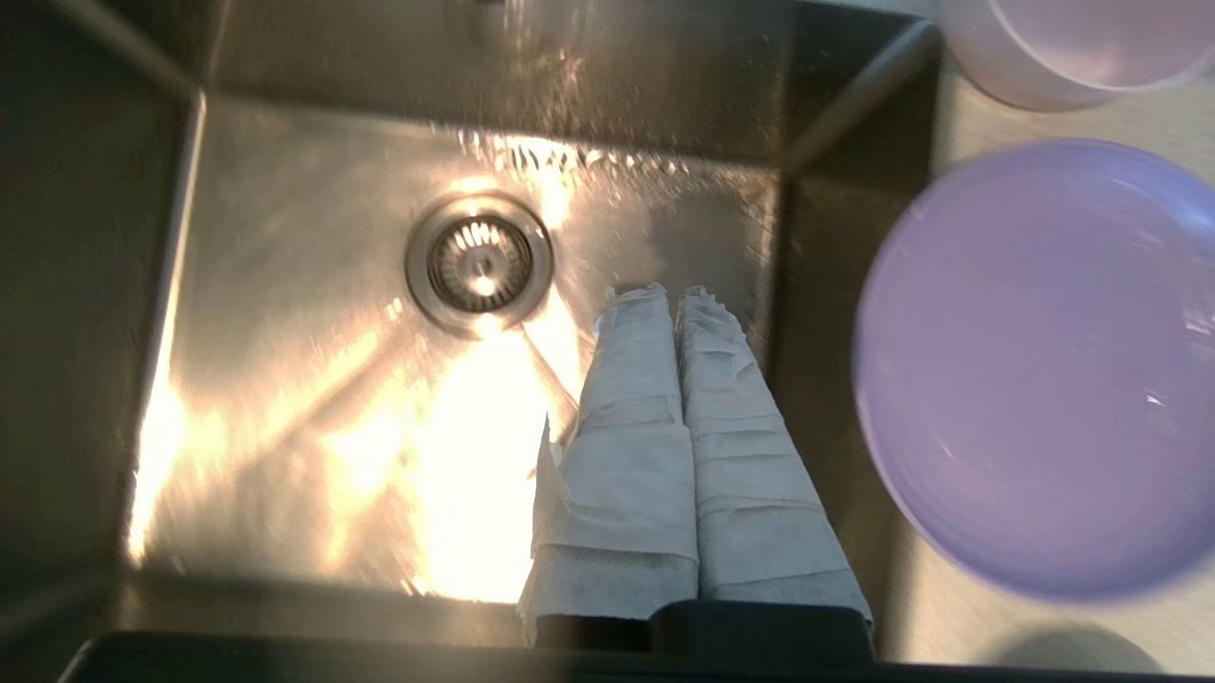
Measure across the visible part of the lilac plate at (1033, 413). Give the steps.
Actual size ≈ 20.2 cm
Edges: (1033, 143), (1033, 596)
Size in the image = 596 - 143 = 453 px
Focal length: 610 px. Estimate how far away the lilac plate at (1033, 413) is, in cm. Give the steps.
Depth = focal length · actual size / size in the image = 610 · 20.2 / 453 = 27.2 cm
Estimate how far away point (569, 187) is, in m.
0.51
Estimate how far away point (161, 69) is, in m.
0.45
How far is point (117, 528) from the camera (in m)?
0.46
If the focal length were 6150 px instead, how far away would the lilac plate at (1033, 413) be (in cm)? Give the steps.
Depth = focal length · actual size / size in the image = 6150 · 20.2 / 453 = 274.2 cm
